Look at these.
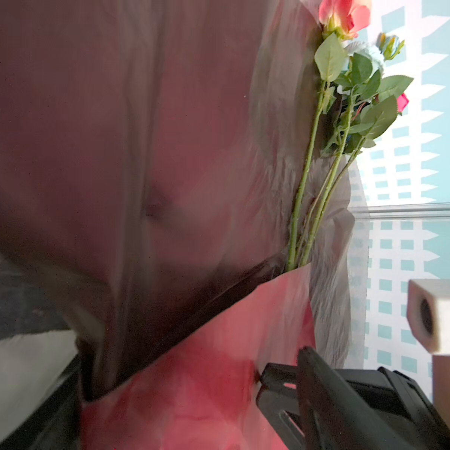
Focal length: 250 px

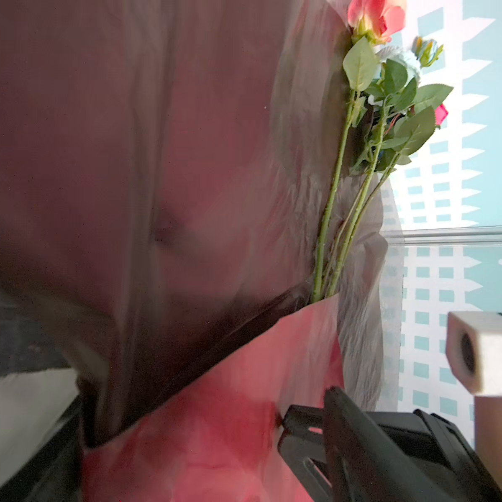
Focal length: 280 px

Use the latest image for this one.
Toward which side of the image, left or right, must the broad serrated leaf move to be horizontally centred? left
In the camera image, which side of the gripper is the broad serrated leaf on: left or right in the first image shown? right
